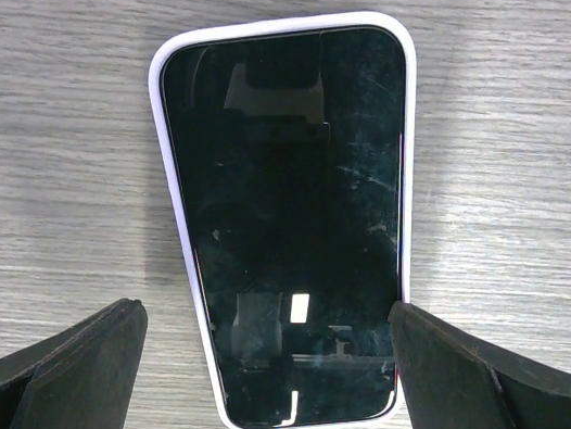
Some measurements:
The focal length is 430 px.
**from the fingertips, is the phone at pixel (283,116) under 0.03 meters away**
nope

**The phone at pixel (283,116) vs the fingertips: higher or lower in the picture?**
higher

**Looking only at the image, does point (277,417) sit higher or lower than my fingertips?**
lower

